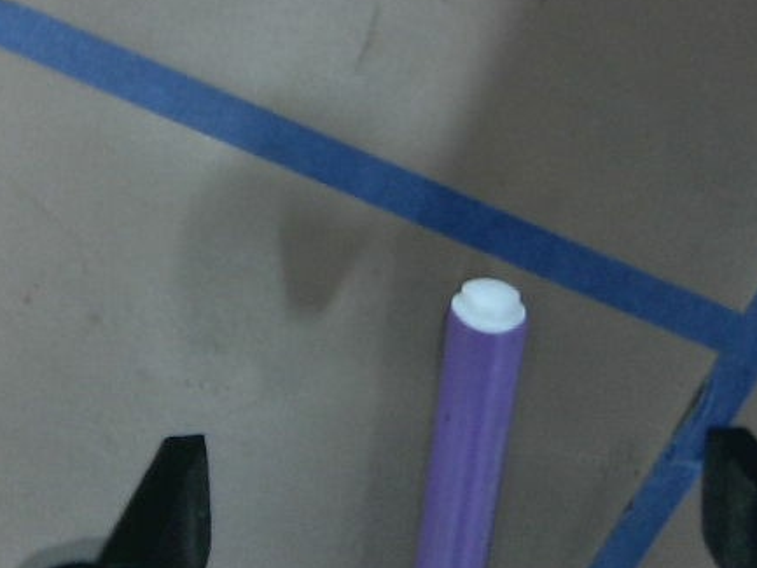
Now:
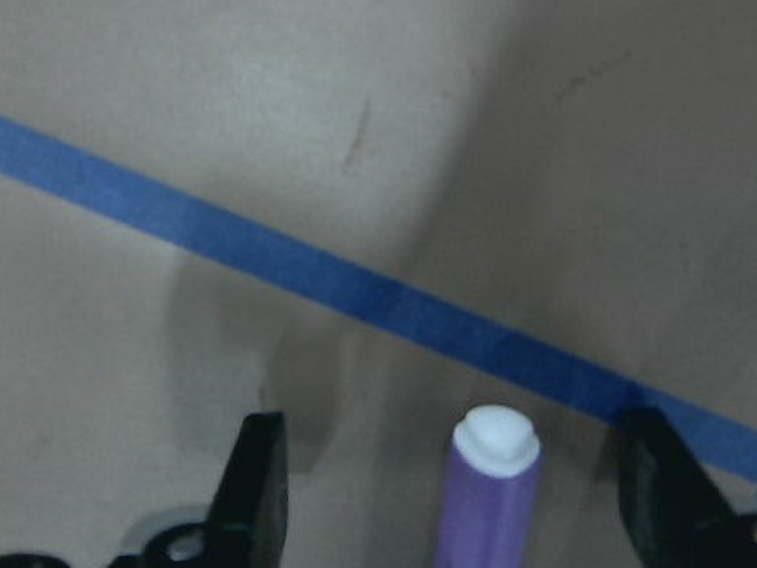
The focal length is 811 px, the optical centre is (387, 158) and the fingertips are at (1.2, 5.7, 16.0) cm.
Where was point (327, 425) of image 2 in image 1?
[343, 297]
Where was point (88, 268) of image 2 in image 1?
[136, 158]
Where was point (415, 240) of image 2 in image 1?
[418, 132]
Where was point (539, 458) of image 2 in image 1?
[525, 320]
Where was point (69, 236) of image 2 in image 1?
[120, 130]
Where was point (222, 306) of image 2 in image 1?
[251, 192]
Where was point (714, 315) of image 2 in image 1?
[676, 197]
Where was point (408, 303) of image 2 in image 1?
[409, 187]
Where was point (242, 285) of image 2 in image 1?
[267, 172]
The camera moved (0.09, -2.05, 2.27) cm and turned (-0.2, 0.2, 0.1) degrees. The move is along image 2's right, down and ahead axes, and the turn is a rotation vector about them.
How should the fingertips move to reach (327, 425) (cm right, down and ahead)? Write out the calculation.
Same point in image 1: (343, 297)
Lens distortion: small
Without the rotation = (343, 297) rotated by (0.2, -0.2, -0.1) degrees = (340, 294)
Parallax in y = 294 - 425 = -131 px
Pixels from centre = 294 - 158 = 136 px
Depth = (focal length * move down - pixels from centre * move ahead) / parallax = (811 * (-2.05) - 136 * 2.27) / (-131) = (-1662.55 - 308.72) / (-131) = -1971.27 / (-131) = 15.0 cm
Right of the camera = (x - centre x) * depth / focal length = (327 - 387) * 15.0 / 811 = -1.1 cm
Down from the camera = (y - centre y) * depth / focal length = (425 - 158) * 15.0 / 811 = 4.9 cm
From the fingertips = (right, down, depth) - fingertips = (-1.1, 4.9, 15.0) - (1.2, 5.7, 16.0) = (-2.3, -0.8, -1.0) cm
Between the fingers? maybe
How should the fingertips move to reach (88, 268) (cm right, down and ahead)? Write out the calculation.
Same point in image 1: (136, 158)
Lens distortion: small
Without the rotation = (136, 158) rotated by (0.2, -0.2, -0.1) degrees = (133, 156)
Parallax in y = 156 - 268 = -112 px
Pixels from centre = 156 - 158 = -2 px
Depth = (focal length * move down - pixels from centre * move ahead) / parallax = (811 * (-2.05) - (-2) * 2.27) / (-112) = (-1662.55 - (-4.54)) / (-112) = -1658.01 / (-112) = 14.8 cm
Right of the camera = (x - centre x) * depth / focal length = (88 - 387) * 14.8 / 811 = -5.5 cm
Down from the camera = (y - centre y) * depth / focal length = (268 - 158) * 14.8 / 811 = 2.0 cm
From the fingertips = (right, down, depth) - fingertips = (-5.5, 2.0, 14.8) - (1.2, 5.7, 16.0) = (-6.7, -3.7, -1.2) cm
Between the fingers? no
